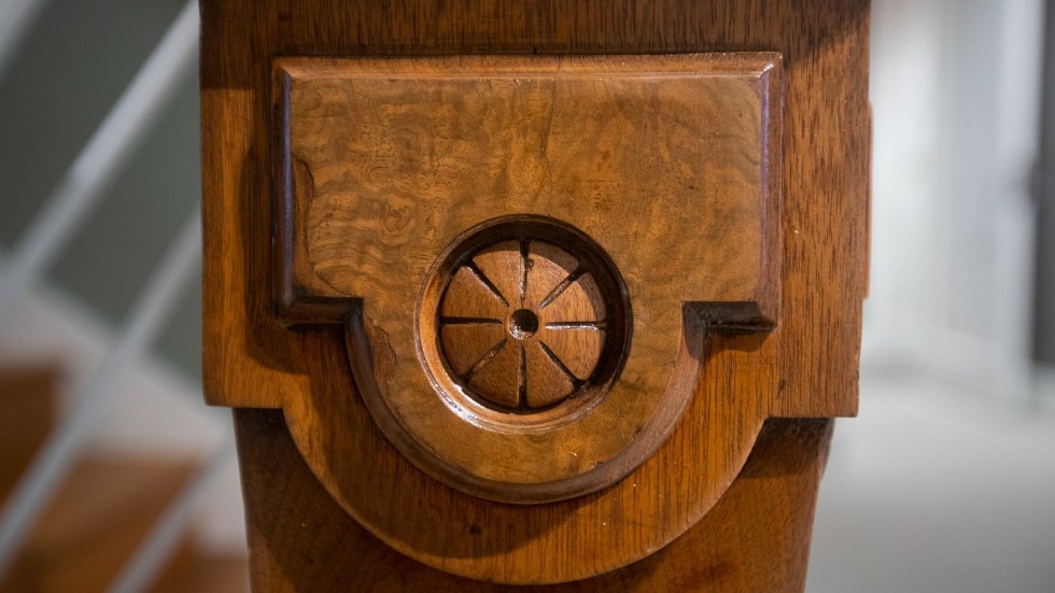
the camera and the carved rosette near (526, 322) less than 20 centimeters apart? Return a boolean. False
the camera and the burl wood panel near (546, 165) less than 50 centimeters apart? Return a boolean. True
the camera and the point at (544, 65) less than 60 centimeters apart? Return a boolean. True
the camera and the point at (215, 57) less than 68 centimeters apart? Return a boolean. True
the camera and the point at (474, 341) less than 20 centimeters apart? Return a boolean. False
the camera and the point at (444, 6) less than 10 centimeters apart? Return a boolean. False
